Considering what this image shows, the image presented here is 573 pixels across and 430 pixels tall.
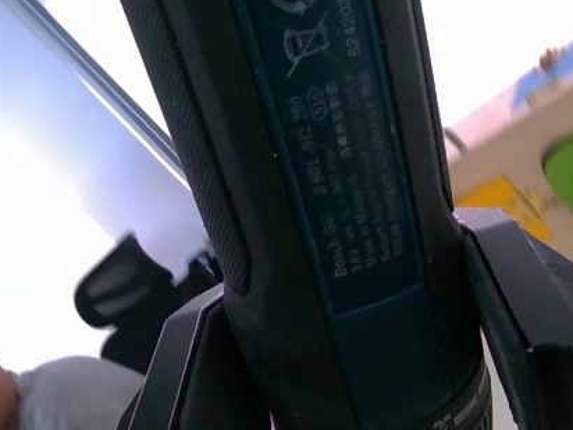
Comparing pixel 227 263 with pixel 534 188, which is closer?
pixel 227 263

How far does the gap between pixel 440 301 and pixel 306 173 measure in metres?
0.027

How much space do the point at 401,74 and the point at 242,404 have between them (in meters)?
0.049

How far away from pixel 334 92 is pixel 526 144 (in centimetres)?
40.0

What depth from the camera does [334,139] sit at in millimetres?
60

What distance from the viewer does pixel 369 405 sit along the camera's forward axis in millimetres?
73

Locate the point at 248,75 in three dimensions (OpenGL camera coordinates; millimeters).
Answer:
(-4, 15, -58)

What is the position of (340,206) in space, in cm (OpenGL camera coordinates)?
(0.6, 0.1, -6.3)

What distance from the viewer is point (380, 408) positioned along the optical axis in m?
0.074

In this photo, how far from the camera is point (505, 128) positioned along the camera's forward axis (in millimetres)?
416

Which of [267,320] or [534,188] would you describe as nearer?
[267,320]

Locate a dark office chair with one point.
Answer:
(132,290)

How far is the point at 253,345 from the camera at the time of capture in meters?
0.074

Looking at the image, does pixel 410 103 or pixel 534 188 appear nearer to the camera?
pixel 410 103

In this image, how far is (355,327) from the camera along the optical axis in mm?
69

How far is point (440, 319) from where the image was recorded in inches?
2.84

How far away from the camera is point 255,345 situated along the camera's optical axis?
0.074 meters
